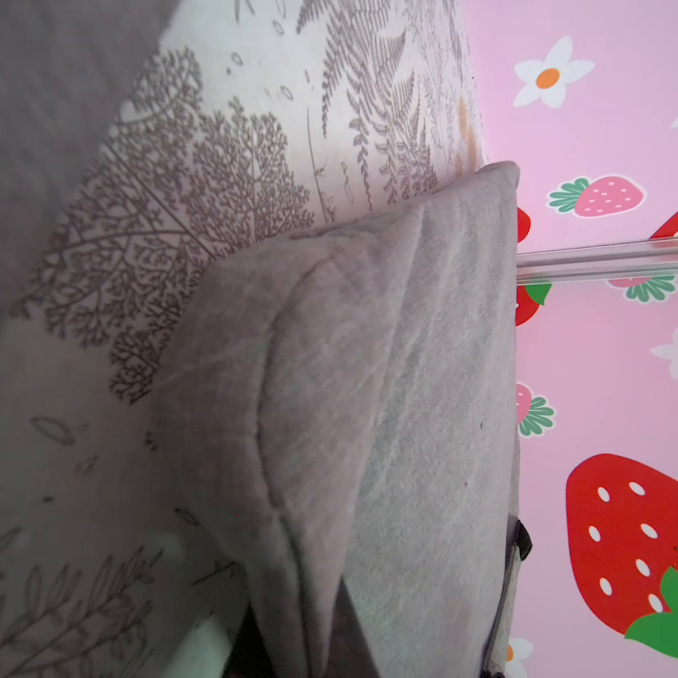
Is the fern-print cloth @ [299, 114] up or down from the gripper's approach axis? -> up
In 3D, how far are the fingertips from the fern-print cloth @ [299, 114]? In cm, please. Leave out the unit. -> 11.9
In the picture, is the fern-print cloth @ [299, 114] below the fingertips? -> no
